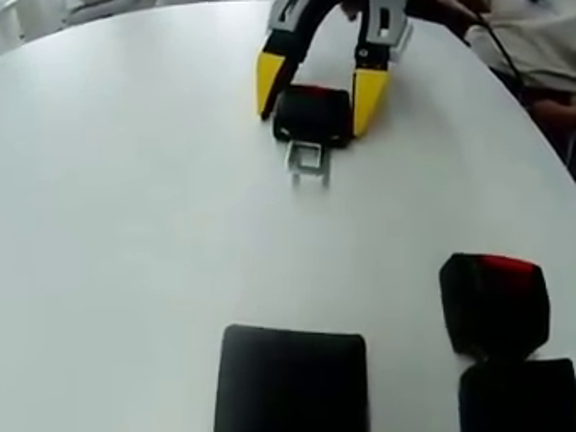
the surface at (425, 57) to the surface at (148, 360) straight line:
0.431 m
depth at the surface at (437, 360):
0.141 m
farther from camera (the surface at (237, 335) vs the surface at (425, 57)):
the surface at (425, 57)
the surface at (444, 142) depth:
0.259 m
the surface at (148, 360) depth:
0.134 m
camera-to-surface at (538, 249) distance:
0.195 m
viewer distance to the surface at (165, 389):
0.126 m
